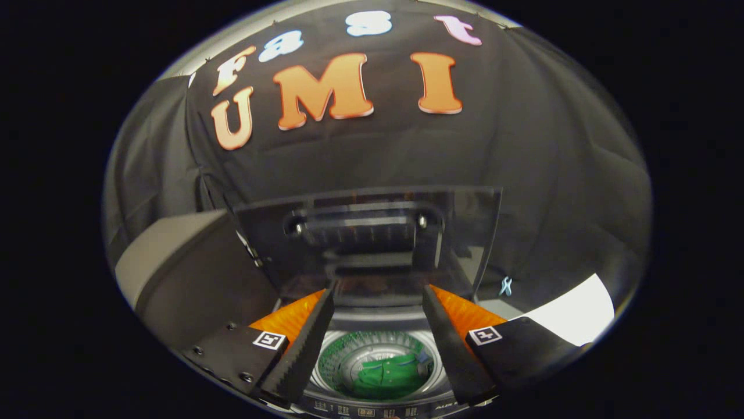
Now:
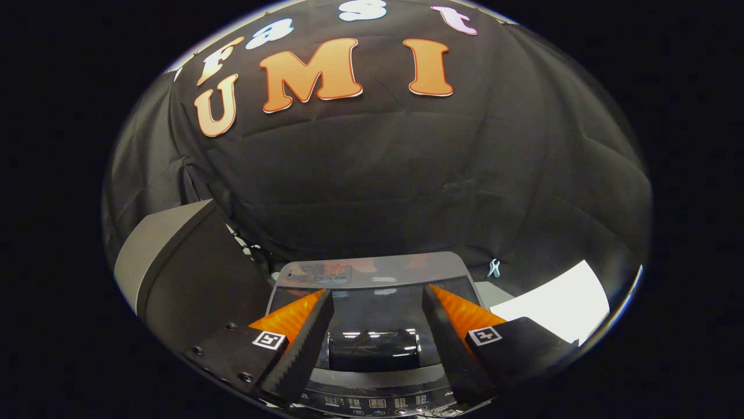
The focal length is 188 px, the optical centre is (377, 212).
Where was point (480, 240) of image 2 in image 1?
[493, 259]
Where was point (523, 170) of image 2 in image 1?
[534, 186]
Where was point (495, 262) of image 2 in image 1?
[507, 280]
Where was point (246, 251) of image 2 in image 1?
[258, 263]
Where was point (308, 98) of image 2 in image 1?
[322, 116]
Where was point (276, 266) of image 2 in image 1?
[286, 279]
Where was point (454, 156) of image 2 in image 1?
[465, 174]
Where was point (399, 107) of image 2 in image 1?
[410, 125]
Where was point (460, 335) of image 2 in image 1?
on the gripper
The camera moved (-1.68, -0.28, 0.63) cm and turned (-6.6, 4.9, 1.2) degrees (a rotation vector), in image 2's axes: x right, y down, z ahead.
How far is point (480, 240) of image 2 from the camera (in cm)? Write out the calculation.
Same point in image 1: (493, 259)
Lens distortion: too large to triangulate
Estimated depth ≈ 100.1 cm
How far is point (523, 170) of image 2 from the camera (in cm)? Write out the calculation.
Same point in image 1: (534, 186)
Lens distortion: too large to triangulate
Estimated depth ≈ 68.4 cm
